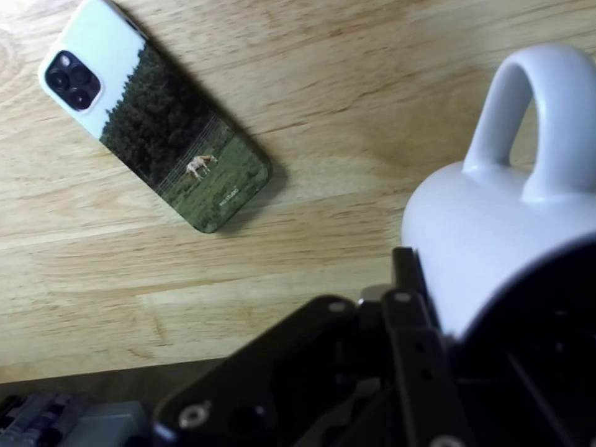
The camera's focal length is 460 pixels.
In the real scene, the phone at column 156, row 117 and the spot at column 77, row 314 are separated by 0.197 meters, point to point.
The actual distance between the spot at column 10, row 338 and the spot at column 144, row 234 is close to 0.184 meters.
A straight line from the spot at column 7, row 389 to the spot at column 249, row 393 would be 1.836 meters long.
